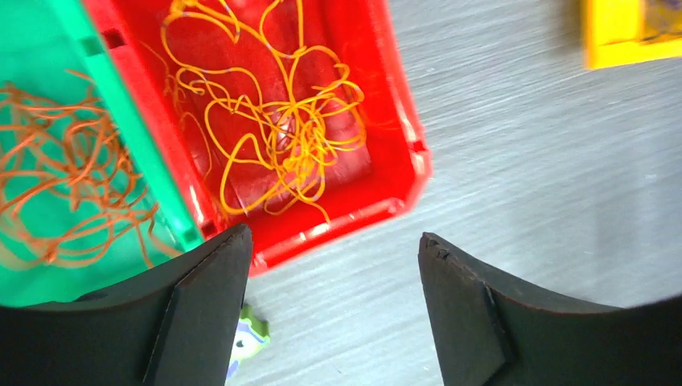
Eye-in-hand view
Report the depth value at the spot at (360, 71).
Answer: About 20.4 cm.
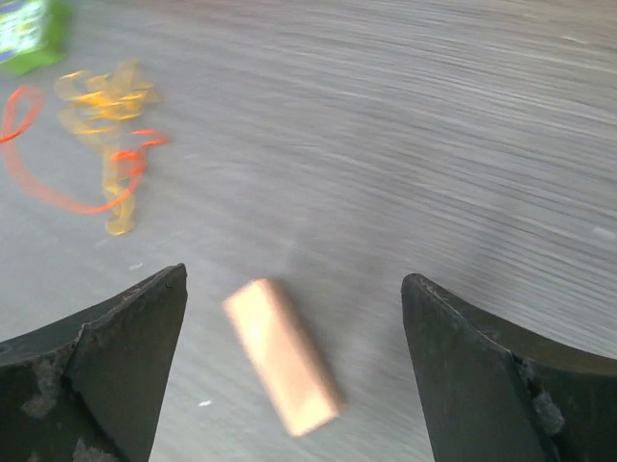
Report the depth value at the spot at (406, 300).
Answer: About 14.4 cm.
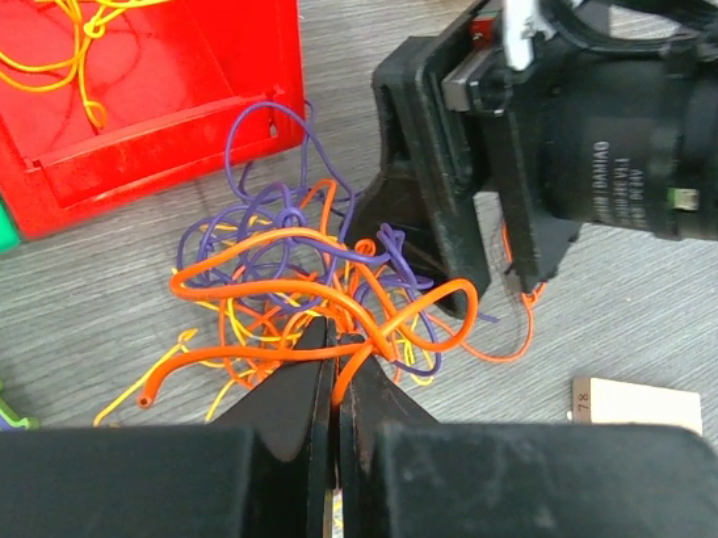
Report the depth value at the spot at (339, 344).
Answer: About 12.8 cm.
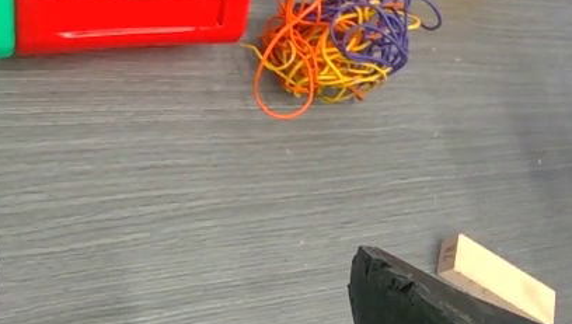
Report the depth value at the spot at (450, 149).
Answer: About 41.8 cm.
